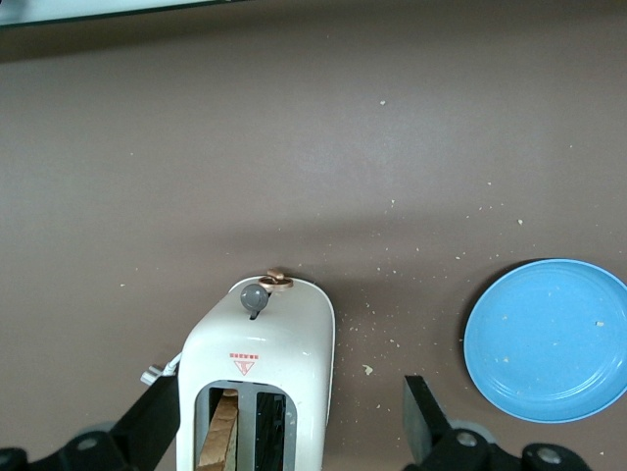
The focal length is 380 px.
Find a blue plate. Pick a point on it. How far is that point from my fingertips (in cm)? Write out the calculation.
Where the fingertips would meet: at (293, 383), depth ≈ 16.4 cm
Blue plate: at (545, 339), depth ≈ 44.9 cm
Forward = object depth − fingertip depth = 44.9 − 16.4 = 28.5 cm
Right of the fingertips ≈ 28.3 cm
Down from the fingertips ≈ 5.6 cm
Straight-line distance = √(forward² + right² + down²) = √(28.5² + 28.3² + 5.6²) = 40.6 cm
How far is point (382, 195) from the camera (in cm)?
44.6
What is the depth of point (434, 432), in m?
0.112
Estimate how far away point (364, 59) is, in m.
0.425
